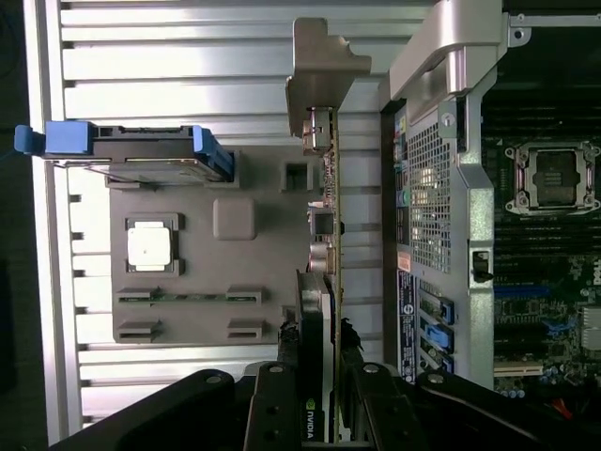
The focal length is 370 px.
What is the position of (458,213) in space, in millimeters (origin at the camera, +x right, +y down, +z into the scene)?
(105, -11, 243)

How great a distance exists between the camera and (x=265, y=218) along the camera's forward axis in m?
0.389

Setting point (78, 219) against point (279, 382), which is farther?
point (78, 219)

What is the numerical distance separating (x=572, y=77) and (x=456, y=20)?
203mm

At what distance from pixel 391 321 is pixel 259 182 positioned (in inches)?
7.89

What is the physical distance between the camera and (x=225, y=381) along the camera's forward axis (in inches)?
3.84

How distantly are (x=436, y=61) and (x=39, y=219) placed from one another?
40.6 centimetres

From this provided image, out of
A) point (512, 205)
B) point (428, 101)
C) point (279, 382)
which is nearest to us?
point (279, 382)

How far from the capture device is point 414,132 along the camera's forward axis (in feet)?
1.064

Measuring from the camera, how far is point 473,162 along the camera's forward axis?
0.243 meters

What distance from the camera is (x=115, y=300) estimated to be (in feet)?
1.188

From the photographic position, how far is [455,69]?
0.767 feet

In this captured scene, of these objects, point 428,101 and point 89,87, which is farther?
point 89,87

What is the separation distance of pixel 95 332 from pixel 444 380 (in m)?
0.398

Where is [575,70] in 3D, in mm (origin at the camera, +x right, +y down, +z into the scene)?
(247, -142, 328)

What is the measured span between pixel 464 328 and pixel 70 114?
42.2 centimetres

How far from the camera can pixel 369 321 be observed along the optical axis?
40.2 centimetres

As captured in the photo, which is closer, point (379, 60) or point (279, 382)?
point (279, 382)

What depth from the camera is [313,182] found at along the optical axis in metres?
0.385

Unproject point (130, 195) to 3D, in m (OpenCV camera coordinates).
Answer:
(-0.175, -0.035, 0.382)

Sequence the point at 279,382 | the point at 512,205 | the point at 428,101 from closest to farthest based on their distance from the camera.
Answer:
the point at 279,382 < the point at 428,101 < the point at 512,205

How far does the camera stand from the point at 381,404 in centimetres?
8.7

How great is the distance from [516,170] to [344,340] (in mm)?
331
